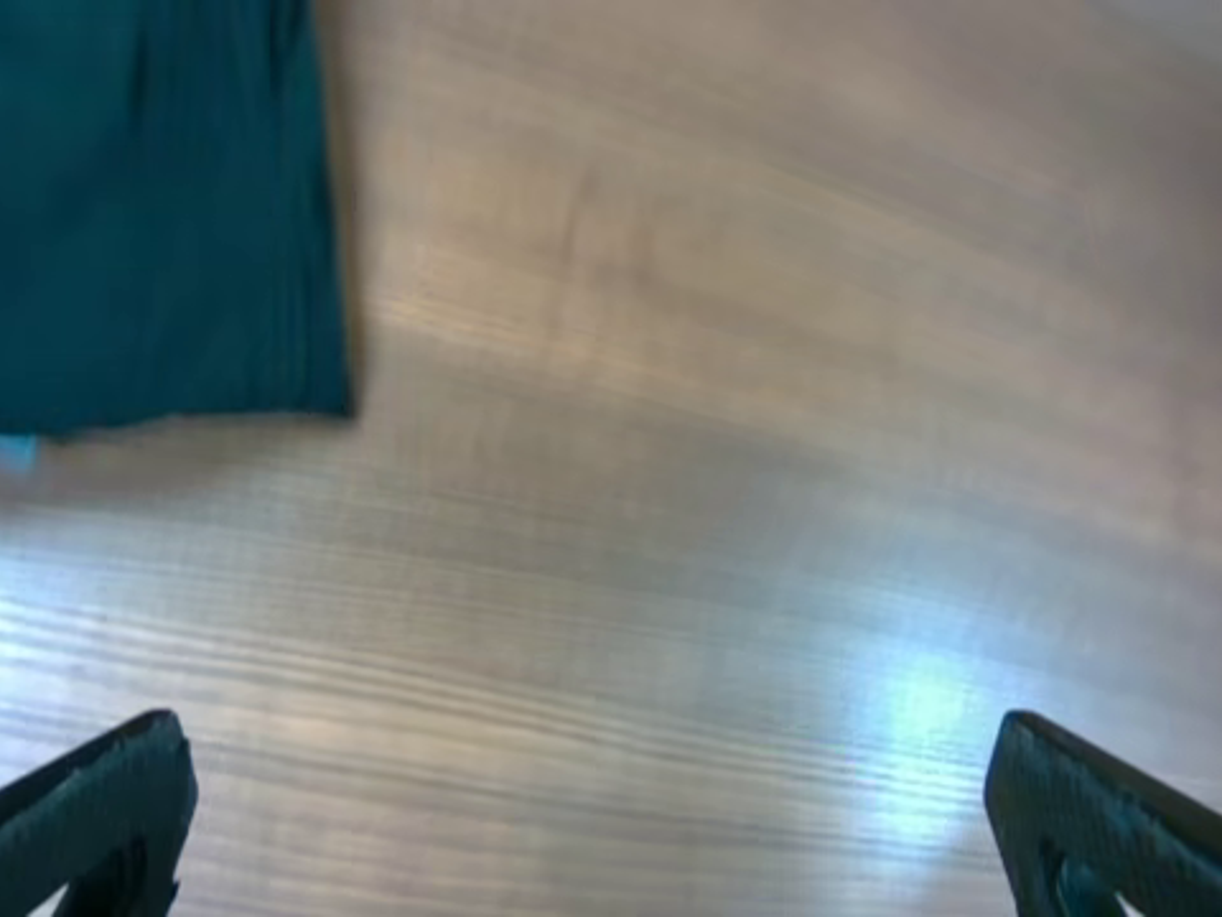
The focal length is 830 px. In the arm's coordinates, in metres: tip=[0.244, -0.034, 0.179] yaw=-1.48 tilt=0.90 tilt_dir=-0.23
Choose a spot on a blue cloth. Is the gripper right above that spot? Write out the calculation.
Blue cloth: pixel (62, 227)
Spot straight below the gripper: (371, 774)
Gap right in the picture ≈ -0.102 m
Gap up in the picture ≈ 0.129 m
Picture right, in the arm's axes = (cos(yaw), sin(yaw)) = (cos(-1.48), sin(-1.48)) = (0.091, -0.996)
Picture up, in the arm's axes = (-sin(yaw), cos(yaw)) = (0.996, 0.091)
Move = gap right · picture right + gap up · picture up = -0.102 · (0.091, -0.996) + 0.129 · (0.996, 0.091) = (0.119, 0.113) m
New position = tip + move = (0.244, -0.034) + (0.119, 0.113) = (0.363, 0.079) m
Distance to move = √(0.119² + 0.113²) = 0.164 m
Lined up (within 0.02 m)? 0.164 ≥ 0.02, so no
